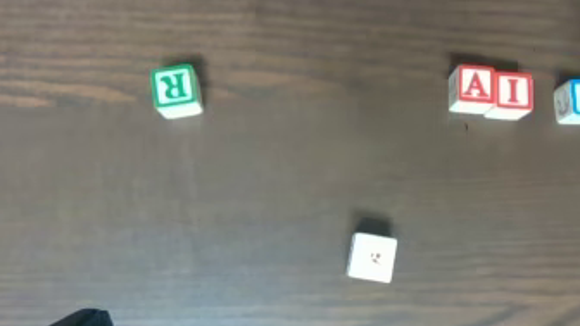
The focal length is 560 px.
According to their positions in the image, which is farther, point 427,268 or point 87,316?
point 427,268

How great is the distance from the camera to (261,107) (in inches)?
17.52

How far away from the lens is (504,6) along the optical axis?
45.6 cm

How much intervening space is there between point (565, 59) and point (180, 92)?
0.315 meters

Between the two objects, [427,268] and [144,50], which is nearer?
[427,268]

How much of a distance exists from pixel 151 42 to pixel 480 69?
258mm

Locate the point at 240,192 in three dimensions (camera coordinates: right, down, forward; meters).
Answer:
(-0.035, 0.022, 0.434)

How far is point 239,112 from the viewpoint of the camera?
17.50 inches

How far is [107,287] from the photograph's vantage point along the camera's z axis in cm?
42.5

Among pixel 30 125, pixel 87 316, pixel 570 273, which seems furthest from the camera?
pixel 30 125

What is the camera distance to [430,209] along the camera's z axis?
0.429 meters

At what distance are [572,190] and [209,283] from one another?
0.293 metres

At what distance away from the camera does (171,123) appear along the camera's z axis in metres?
0.444

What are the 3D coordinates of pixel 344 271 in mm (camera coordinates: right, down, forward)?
(42, 81, 423)

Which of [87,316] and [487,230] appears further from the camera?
[487,230]

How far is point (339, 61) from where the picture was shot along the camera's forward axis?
45.0 centimetres

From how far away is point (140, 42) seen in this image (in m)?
0.455

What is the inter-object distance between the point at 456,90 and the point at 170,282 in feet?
0.836

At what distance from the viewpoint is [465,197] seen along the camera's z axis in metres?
0.430

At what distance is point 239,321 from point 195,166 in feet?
0.390

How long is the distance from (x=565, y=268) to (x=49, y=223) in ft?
1.281

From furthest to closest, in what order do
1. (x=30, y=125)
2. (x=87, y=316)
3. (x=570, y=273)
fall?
(x=30, y=125), (x=570, y=273), (x=87, y=316)

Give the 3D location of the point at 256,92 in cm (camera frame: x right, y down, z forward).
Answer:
(-2.5, -5.6, 44.7)
